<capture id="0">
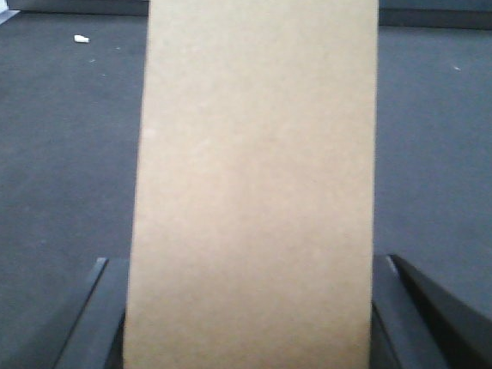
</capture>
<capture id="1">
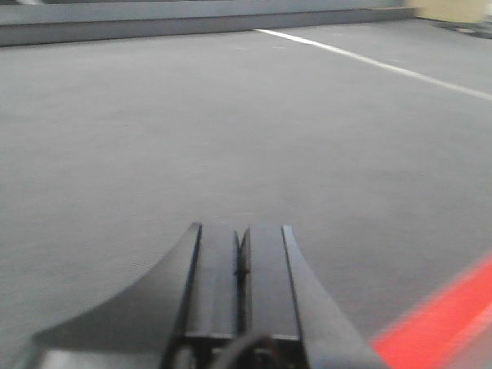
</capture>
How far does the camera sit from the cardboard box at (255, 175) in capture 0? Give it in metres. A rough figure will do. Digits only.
0.09
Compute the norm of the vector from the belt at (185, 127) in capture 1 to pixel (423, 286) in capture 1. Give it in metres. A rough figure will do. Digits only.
0.34
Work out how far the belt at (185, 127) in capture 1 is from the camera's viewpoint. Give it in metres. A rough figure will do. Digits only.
0.52
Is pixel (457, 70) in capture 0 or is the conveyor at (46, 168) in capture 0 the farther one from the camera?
pixel (457, 70) in capture 0
